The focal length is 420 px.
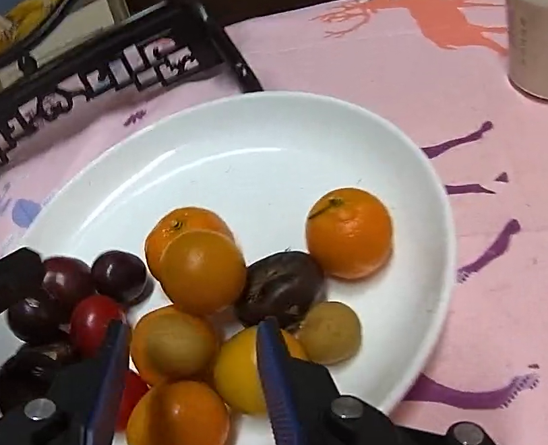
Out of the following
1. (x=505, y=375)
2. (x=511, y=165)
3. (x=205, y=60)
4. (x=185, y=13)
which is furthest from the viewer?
(x=205, y=60)

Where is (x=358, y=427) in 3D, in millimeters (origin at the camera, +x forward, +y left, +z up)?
(75, -18, -40)

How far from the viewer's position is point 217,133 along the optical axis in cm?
28.6

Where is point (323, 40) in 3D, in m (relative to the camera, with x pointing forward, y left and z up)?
(0.388, -0.056, 0.181)

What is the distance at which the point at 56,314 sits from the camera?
0.190 meters

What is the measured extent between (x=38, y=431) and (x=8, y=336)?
0.175m

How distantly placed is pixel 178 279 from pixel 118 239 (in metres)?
0.120

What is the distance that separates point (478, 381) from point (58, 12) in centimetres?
42.4

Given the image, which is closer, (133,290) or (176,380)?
(176,380)

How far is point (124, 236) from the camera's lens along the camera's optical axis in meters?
0.260

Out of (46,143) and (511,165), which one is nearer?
(511,165)

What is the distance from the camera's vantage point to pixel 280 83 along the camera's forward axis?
0.353 metres

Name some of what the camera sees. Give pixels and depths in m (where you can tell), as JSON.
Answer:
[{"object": "pale pink drink can", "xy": [546, 32]}, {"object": "white oval plate", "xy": [236, 150], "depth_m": 0.281}, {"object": "orange", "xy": [178, 426], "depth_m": 0.129}]

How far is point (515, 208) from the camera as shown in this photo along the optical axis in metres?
0.197

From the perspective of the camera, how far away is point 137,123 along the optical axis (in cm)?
38.0

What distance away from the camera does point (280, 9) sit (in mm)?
974

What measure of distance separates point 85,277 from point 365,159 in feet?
0.550

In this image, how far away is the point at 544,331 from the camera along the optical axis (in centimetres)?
15.1
